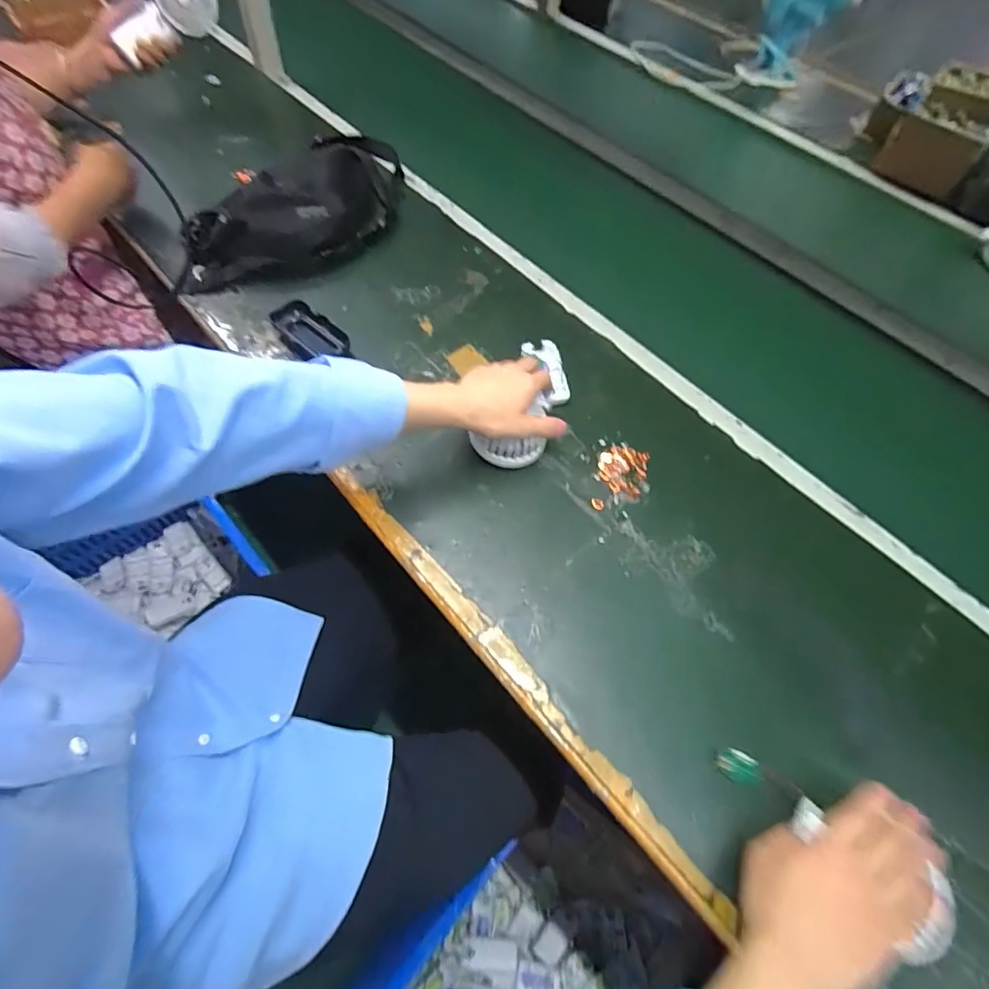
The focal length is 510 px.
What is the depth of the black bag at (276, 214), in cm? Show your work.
Opposite edges: (176, 289), (401, 165)
Physical size ≈ 36.2 cm
Size in the image = √((401 - 176)² + (289 - 165)²) = 257 px
Distance from the camera = focal length × physical size / size in the image = 510 × 36.2 / 257 = 71.8 cm
